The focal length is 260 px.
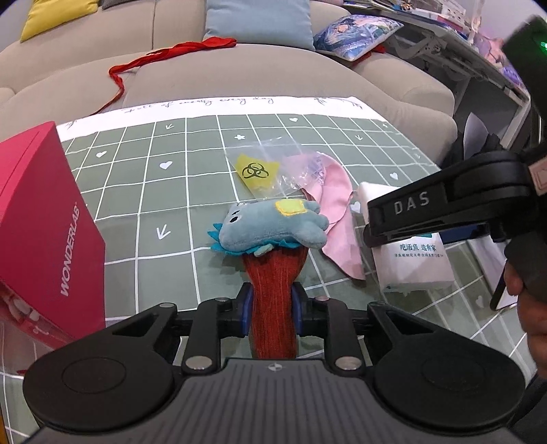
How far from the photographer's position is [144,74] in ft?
1.578

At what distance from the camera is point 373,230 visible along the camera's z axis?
125 millimetres

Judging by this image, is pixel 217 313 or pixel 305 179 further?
pixel 305 179

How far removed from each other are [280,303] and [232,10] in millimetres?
999

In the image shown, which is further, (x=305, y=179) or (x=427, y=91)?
(x=427, y=91)

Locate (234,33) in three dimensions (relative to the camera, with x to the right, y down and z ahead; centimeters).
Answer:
(-14.2, -68.9, 70.5)

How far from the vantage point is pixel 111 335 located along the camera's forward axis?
2.45 inches

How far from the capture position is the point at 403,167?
0.324m

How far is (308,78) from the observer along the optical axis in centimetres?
54.2

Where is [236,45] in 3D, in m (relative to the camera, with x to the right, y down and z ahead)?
(-0.122, -0.588, 0.667)

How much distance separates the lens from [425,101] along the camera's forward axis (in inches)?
25.26

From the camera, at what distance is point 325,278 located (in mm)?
192

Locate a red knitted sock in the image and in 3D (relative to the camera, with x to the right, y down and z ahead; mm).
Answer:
[274,290], at (0, 35, 138)

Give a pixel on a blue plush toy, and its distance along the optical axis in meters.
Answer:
(270, 227), 0.150 meters

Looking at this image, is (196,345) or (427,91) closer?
(196,345)

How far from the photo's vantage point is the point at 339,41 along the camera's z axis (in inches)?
29.24

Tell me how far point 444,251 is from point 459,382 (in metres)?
0.166

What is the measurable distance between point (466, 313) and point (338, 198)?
16.9 cm

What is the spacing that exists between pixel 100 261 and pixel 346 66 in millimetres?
972
